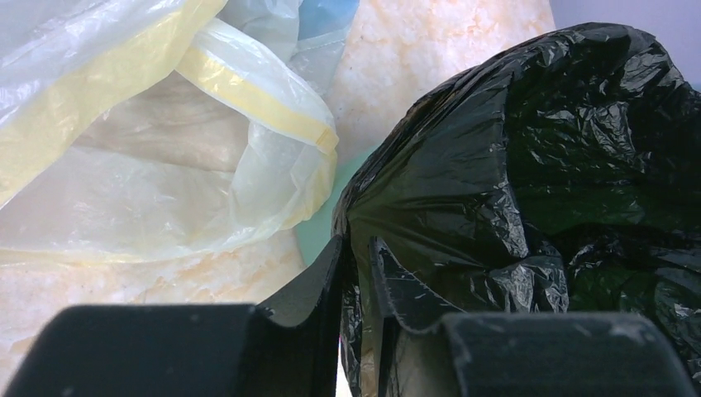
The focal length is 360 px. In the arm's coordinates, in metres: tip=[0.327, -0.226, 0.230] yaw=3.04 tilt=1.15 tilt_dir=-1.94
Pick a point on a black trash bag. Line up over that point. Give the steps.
Black trash bag: at (524, 190)
Spot straight below the gripper: (242, 260)
Error right in the image: about 0.151 m
Error up in the image: about 0.046 m
Image right, in the arm's axes = (cos(yaw), sin(yaw)) = (cos(3.04), sin(3.04)) = (-0.995, 0.101)
Image up, in the arm's axes = (-sin(yaw), cos(yaw)) = (-0.101, -0.995)
Move = error right * image right + error up * image up = 0.151 * (-0.995, 0.101) + 0.046 * (-0.101, -0.995) = (-0.155, -0.031) m
Goal = tip + move = (0.327, -0.226) + (-0.155, -0.031) = (0.172, -0.257) m
Length of the move = sqrt((-0.155)^2 + (-0.031)^2) = 0.158 m
Lined up before the move (within 0.02 m)? 0.158 >= 0.02, so no
